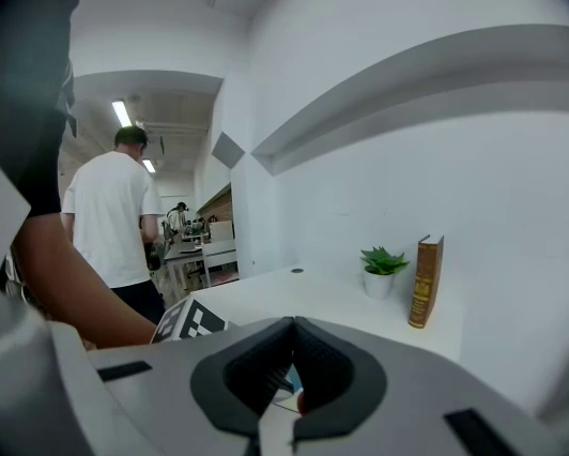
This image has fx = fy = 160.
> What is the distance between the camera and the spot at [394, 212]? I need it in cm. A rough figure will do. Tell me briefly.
Somewhere near 47 cm.
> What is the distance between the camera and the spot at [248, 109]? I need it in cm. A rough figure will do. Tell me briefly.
Somewhere near 98 cm.
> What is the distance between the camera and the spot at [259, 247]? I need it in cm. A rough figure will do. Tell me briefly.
Somewhere near 107 cm.
